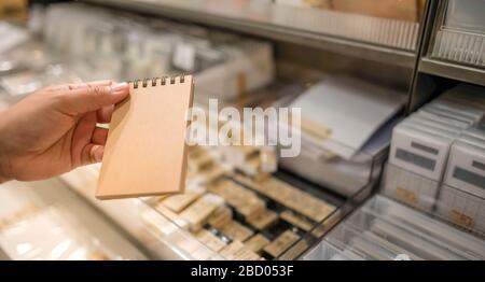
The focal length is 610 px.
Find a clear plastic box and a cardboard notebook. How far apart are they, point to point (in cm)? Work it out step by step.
Clear plastic box: at (410, 187), depth ≈ 75.7 cm
Cardboard notebook: at (148, 140), depth ≈ 62.8 cm
Difference across the image ≈ 31.2 cm
Depth difference = 75.7 - 62.8 = 12.9 cm
Straight-line distance = √(difference across the image² + depth difference²) = √(31.2² + 12.9²) = 33.8 cm
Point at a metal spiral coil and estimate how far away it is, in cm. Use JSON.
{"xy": [155, 81], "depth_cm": 67.6}
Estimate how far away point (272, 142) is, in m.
0.89
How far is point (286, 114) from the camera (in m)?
0.90
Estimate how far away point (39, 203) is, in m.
0.88
